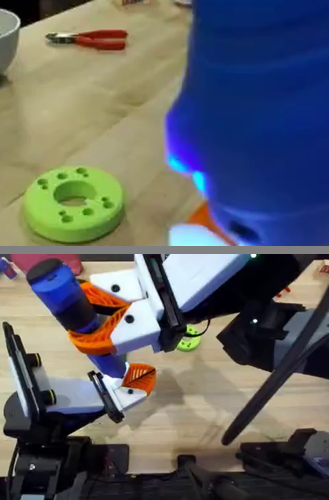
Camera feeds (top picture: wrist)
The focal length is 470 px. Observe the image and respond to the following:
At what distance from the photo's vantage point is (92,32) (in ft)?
2.593

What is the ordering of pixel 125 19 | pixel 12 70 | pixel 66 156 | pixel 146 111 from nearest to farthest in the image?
pixel 66 156 < pixel 146 111 < pixel 12 70 < pixel 125 19

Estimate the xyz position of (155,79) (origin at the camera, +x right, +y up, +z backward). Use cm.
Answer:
(-1.3, 6.2, -67.9)

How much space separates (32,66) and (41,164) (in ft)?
0.831

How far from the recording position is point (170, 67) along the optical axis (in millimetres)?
715

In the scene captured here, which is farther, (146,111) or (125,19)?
(125,19)

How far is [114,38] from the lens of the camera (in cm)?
80.0

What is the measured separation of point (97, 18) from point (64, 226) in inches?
23.18

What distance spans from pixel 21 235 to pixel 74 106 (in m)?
0.233

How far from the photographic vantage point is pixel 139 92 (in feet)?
2.098

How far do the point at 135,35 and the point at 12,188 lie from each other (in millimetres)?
449

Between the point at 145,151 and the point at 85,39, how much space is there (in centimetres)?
32.5

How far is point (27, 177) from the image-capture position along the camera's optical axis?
0.463 meters

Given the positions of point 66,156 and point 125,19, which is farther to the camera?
point 125,19

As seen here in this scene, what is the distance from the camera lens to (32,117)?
0.565 meters

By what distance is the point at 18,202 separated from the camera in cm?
42.7

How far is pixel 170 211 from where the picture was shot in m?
0.430

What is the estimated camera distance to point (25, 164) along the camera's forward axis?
48.0 cm

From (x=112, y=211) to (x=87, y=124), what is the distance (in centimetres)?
18.5

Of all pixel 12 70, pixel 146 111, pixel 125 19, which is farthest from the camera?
pixel 125 19

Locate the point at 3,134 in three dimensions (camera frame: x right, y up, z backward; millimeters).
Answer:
(-183, -13, -527)

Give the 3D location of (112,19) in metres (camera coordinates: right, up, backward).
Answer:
(-0.096, 0.190, -0.891)
